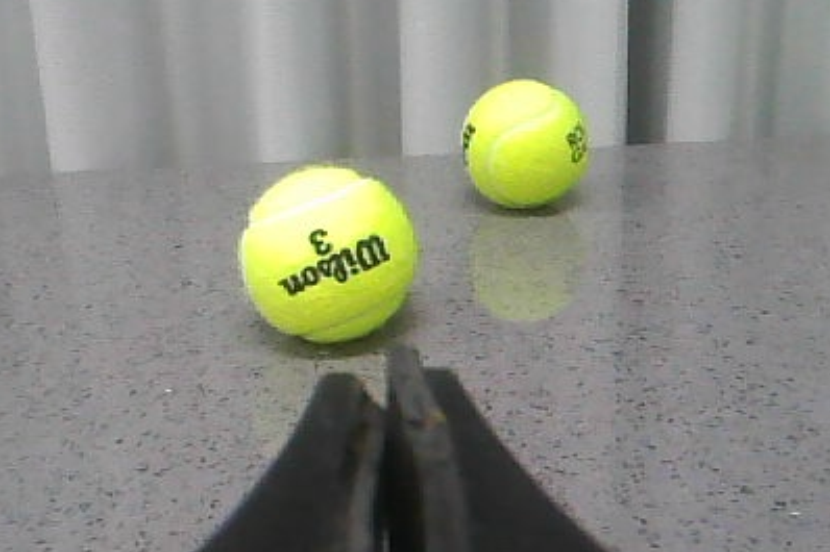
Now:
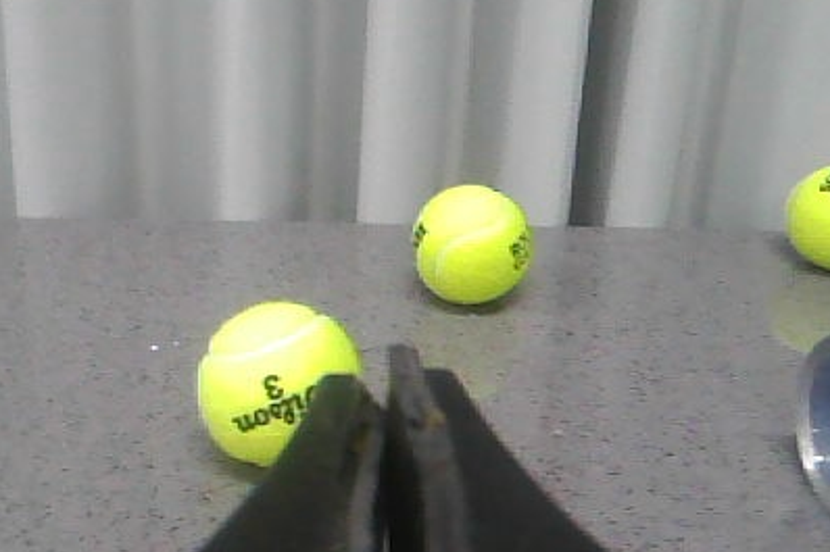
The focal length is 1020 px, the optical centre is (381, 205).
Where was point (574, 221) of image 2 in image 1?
[632, 141]
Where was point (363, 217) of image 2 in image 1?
[409, 150]
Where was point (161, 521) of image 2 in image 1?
[211, 394]
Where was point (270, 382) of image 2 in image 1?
[316, 237]
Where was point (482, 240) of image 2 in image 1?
[536, 129]
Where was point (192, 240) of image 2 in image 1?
[233, 179]
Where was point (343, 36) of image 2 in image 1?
out of view
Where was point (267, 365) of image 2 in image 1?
[313, 220]
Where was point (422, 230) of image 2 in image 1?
[470, 129]
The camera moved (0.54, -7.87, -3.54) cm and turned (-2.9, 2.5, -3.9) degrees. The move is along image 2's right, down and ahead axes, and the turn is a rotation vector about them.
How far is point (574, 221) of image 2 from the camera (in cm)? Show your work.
In image 1: (632, 141)
Lens distortion: small
With the camera's turn undone = (632, 141) rotated by (2.9, -2.5, 3.9) degrees = (592, 106)
Shift in y = 106 - 221 = -115 px
Pixels from centre = 106 - 205 = -99 px
Depth = (focal length * move down - pixels from centre * move ahead) / shift = (1020 * (-7.87) - (-99) * (-3.54)) / (-115) = (-8027.4 - 350.46) / (-115) = -8377.86 / (-115) = 72.9 cm
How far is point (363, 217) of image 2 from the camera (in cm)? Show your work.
In image 1: (409, 150)
Lens distortion: small
With the camera's turn undone = (409, 150) rotated by (2.9, -2.5, 3.9) degrees = (370, 99)
Shift in y = 99 - 217 = -118 px
Pixels from centre = 99 - 205 = -106 px
Depth = (focal length * move down - pixels from centre * move ahead) / shift = (1020 * (-7.87) - (-106) * (-3.54)) / (-118) = (-8027.4 - 375.24) / (-118) = -8402.64 / (-118) = 71.2 cm
